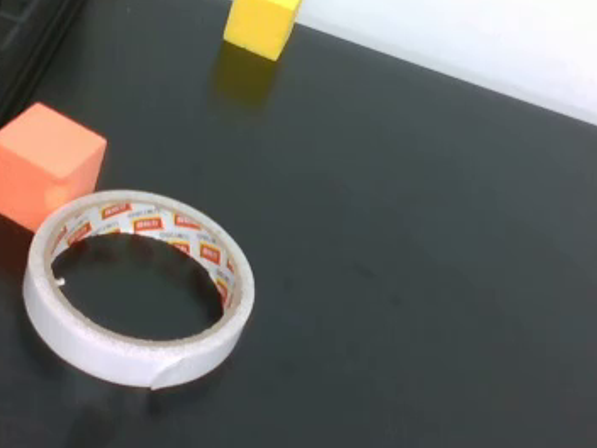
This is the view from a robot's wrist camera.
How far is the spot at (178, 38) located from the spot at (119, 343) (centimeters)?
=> About 25.6 cm, straight-line.
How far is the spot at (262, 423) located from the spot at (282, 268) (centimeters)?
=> About 9.3 cm, straight-line.
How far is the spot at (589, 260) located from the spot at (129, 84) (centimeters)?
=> About 27.1 cm, straight-line.
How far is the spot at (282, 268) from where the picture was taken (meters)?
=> That's 0.489 m.
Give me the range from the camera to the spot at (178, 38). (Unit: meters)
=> Estimated at 0.602 m.
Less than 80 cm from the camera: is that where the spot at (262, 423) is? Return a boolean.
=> true
